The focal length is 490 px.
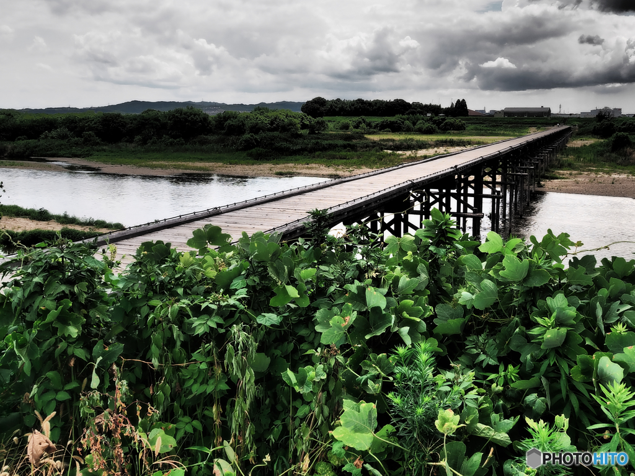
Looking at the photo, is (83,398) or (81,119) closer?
(83,398)

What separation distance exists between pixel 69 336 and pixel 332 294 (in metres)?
1.20

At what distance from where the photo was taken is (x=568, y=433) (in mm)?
1802

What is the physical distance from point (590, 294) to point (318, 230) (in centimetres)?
135

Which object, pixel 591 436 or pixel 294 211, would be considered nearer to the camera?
pixel 591 436

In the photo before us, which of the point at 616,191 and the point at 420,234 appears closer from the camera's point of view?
the point at 420,234

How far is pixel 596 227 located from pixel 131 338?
2674cm

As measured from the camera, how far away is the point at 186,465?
6.66 ft

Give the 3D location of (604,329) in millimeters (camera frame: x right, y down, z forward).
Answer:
(1140, 364, 1940)

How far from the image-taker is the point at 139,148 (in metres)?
72.9

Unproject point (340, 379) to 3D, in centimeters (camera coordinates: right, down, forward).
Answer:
(9, 57, 197)

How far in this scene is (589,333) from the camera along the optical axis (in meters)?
1.88

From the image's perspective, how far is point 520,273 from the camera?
6.22ft

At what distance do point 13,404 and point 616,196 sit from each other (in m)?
37.8

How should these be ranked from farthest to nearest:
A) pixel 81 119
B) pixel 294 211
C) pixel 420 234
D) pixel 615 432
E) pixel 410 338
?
pixel 81 119, pixel 294 211, pixel 420 234, pixel 410 338, pixel 615 432

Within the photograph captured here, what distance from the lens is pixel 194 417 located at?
2.28 meters

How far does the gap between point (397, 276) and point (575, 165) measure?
55.7 m

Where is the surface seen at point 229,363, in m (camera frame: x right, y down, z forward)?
(-0.37, 0.53, 2.05)

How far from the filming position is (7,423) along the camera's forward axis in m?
2.16

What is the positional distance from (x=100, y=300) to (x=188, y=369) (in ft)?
1.86

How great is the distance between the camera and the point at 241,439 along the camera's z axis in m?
2.05

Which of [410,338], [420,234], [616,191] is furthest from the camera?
[616,191]

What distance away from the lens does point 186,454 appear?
2256 mm
